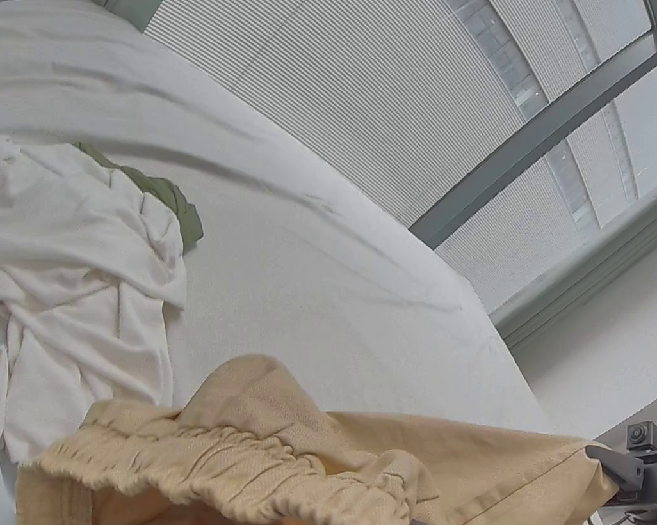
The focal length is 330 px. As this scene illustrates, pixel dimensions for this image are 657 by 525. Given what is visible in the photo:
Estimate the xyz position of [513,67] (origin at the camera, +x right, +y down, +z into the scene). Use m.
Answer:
(0.686, -0.829, 1.161)

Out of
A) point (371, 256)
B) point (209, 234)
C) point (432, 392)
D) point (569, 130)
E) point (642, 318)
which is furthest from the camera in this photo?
point (642, 318)

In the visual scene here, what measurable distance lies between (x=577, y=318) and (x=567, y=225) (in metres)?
0.638

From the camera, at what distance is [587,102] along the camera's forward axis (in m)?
1.126

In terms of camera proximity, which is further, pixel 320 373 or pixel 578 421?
pixel 578 421

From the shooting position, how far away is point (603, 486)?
0.154 metres

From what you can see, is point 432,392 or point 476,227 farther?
point 476,227

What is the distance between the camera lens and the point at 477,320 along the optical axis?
3.759 ft

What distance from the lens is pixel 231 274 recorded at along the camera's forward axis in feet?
1.242

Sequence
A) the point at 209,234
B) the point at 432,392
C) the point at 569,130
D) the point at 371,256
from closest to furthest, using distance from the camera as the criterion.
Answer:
the point at 209,234 < the point at 432,392 < the point at 371,256 < the point at 569,130

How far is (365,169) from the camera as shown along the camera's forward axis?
53.32 inches

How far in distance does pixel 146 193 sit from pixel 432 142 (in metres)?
1.248

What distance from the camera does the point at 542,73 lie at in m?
1.176

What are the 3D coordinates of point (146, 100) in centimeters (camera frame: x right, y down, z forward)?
(-31.7, -29.3, 55.1)

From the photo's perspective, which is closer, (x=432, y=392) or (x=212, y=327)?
(x=212, y=327)

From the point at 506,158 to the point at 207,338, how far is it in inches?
57.06

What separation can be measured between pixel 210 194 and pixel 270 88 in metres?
0.822

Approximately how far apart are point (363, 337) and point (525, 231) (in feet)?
4.608

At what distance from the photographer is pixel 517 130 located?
4.344 ft

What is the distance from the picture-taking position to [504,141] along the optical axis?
135.1 cm

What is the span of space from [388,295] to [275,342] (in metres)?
0.356

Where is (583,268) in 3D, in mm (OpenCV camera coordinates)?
(1386, -42, 1524)

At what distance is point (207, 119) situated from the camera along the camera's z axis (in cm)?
67.1
